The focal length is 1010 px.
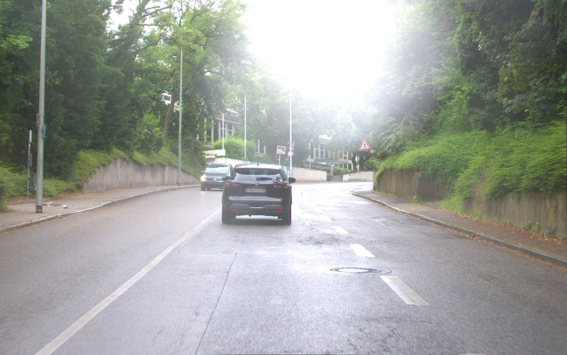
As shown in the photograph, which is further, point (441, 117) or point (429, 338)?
point (441, 117)

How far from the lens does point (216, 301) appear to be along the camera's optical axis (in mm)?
11708

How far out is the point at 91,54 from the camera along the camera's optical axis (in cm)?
4249

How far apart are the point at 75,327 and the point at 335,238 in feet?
41.8

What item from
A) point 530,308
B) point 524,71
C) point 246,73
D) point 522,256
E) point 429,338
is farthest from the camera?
point 246,73

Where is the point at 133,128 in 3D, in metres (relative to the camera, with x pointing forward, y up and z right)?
(51.90, 2.32, -7.63)

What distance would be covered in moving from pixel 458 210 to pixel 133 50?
24932mm

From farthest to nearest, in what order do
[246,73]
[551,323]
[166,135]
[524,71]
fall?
[246,73]
[166,135]
[524,71]
[551,323]

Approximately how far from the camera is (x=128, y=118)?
51977 millimetres

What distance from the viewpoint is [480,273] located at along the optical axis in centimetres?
1531

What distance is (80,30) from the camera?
37.2 metres

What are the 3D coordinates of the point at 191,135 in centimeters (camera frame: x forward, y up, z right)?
(7881, 295, -698)

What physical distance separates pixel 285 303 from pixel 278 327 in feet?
5.36

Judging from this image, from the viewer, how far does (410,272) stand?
15360 mm

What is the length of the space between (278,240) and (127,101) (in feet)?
106

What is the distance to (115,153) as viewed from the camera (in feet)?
167

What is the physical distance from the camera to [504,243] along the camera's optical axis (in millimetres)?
21722

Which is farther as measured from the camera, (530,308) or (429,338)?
(530,308)

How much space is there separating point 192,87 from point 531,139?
178 ft

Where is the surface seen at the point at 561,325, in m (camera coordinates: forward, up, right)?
(10.29, -1.53, 2.85)

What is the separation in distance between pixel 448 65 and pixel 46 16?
63.6 feet

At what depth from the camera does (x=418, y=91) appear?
48474 mm

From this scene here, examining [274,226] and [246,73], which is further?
[246,73]
